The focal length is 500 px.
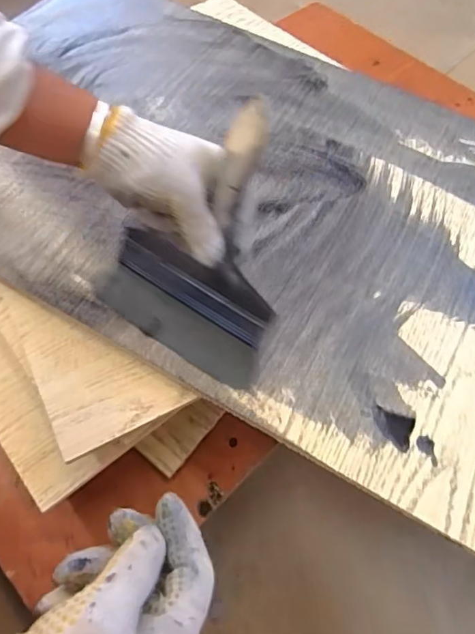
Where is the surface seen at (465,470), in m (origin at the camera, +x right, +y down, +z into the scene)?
(0.187, 0.124, 0.434)

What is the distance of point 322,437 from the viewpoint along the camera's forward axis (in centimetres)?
43.3

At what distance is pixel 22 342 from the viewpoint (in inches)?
18.26

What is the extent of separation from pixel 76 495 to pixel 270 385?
9.45 inches

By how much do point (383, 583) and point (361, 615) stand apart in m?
0.041

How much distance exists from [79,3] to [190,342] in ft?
1.836

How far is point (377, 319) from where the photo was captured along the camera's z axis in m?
0.492

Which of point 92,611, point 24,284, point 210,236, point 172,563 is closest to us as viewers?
point 92,611

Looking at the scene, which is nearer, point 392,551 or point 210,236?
point 210,236

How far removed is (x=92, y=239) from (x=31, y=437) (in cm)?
19.9

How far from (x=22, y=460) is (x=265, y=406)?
0.228 meters

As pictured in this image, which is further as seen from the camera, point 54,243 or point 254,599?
point 254,599

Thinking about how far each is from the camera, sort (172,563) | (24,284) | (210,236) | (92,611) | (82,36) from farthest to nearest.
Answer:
(82,36), (24,284), (210,236), (172,563), (92,611)

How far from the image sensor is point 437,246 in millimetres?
544

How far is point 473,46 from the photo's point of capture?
113.3cm

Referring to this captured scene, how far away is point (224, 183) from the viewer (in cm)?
40.5

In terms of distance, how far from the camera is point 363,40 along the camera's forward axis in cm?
90.3

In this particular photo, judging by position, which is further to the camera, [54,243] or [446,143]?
[446,143]

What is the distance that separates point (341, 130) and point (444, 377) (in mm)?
324

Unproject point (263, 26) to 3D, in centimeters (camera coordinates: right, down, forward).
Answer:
(3.7, -43.5, 71.9)

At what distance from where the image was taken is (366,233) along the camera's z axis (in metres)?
0.541

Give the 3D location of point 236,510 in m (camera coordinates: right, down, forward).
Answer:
(-0.004, 0.235, 0.642)

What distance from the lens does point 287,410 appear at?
0.441 m
